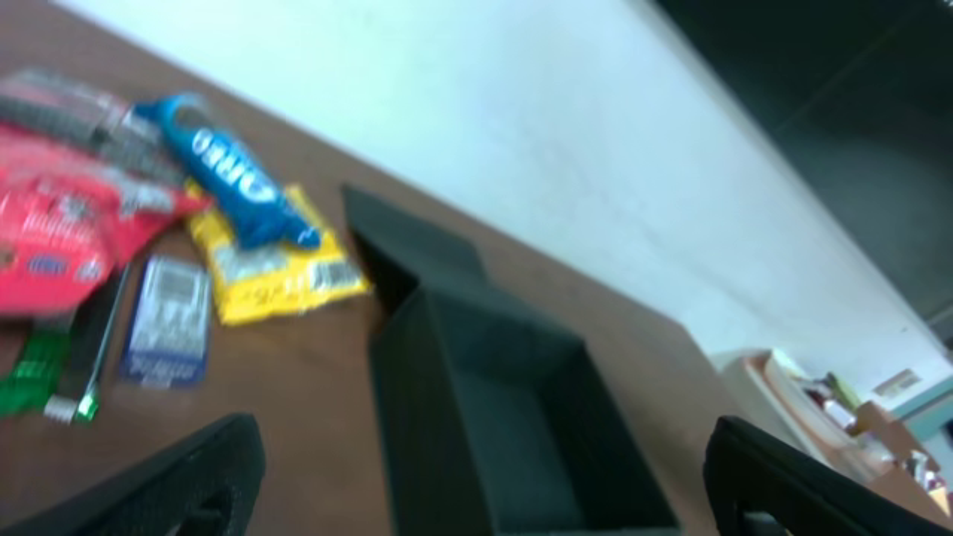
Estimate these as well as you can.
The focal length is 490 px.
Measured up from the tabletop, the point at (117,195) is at 5.9 cm.
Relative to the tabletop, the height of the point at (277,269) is 3.6 cm.
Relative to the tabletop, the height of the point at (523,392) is 0.0 cm.
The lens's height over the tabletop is 26.1 cm.
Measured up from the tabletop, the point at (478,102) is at 14.2 cm.
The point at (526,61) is 22.0 cm above the tabletop.
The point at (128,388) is 0.0 cm above the tabletop.
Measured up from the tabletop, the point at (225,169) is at 6.0 cm.
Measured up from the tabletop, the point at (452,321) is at 5.7 cm.
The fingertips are 19.9 cm off the tabletop.
